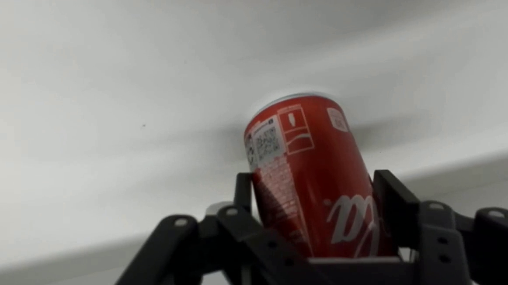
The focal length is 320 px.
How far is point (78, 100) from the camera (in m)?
0.138
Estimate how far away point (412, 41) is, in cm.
14.3
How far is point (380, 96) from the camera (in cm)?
17.4
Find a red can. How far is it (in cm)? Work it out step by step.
Pixel: (308, 161)
Endpoints: (257, 204), (365, 167)
Apparent span = sqrt((365 - 257)^2 + (204 - 167)^2) = 114 px
Physical span: about 5.5 cm
Depth = focal length * physical span / apparent span = 320 * 5.5 / 114 = 15.4 cm
